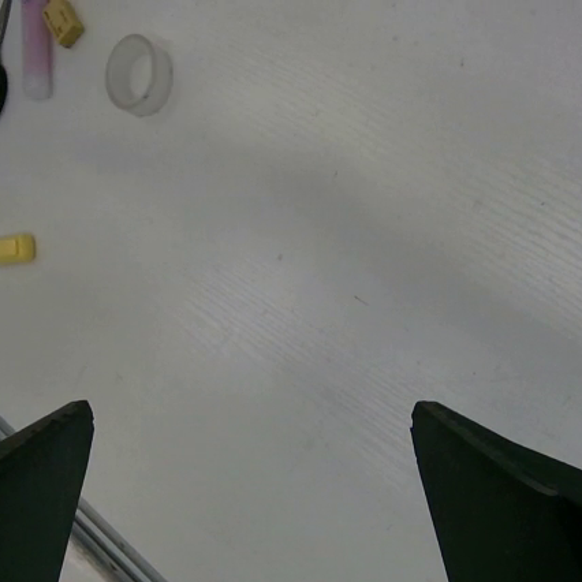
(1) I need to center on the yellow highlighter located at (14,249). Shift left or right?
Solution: left
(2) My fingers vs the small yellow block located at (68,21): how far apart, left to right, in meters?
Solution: left: 0.142 m
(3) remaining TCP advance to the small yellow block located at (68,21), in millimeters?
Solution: 378 mm
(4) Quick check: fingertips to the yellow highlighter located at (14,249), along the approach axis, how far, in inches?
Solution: 11.1 in
